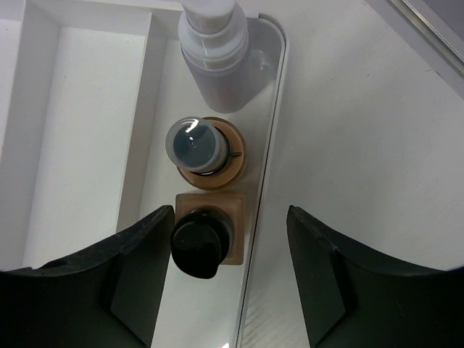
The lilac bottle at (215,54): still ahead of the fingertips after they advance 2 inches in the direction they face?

No

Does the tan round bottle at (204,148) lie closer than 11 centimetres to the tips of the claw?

Yes

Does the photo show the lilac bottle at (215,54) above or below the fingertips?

Above

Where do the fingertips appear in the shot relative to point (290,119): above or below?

Below

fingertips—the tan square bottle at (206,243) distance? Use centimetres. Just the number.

5.2

